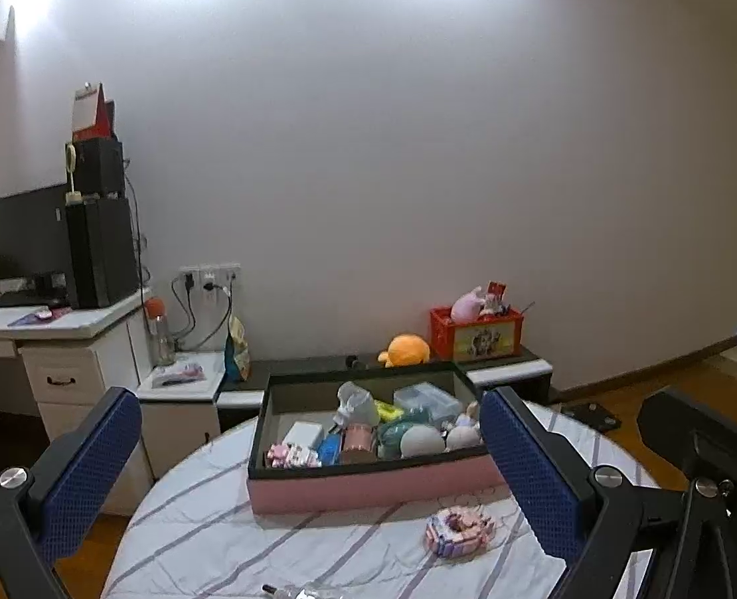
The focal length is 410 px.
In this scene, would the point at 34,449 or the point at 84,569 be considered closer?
the point at 84,569

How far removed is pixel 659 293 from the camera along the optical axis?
186.0 cm

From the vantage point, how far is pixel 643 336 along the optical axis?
6.218ft

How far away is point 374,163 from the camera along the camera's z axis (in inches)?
58.85

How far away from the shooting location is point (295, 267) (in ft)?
5.034

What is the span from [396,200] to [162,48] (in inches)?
45.02

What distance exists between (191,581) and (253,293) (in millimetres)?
1330

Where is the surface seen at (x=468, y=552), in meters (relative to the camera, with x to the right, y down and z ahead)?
(0.096, 0.224, 0.307)

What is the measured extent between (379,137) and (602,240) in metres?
1.169

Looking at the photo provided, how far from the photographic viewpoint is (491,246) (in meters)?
1.640

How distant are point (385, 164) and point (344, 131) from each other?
198 millimetres

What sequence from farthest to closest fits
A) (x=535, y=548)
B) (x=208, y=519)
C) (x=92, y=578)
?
1. (x=92, y=578)
2. (x=208, y=519)
3. (x=535, y=548)

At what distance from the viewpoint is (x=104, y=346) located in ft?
3.369

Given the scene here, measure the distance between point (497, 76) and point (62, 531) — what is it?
1.848 meters

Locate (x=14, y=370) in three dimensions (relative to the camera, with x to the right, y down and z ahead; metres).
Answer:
(-1.757, 0.408, 1.468)

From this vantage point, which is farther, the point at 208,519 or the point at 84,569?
the point at 84,569

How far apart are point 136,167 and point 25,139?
2.090ft

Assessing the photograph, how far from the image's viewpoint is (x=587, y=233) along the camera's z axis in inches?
67.13

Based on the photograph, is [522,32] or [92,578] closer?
[92,578]

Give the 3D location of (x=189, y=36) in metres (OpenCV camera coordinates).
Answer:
(-0.681, -1.049, 1.268)

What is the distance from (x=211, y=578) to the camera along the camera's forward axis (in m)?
0.271

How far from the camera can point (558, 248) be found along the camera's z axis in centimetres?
169.4

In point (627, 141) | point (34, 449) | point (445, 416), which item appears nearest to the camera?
point (445, 416)
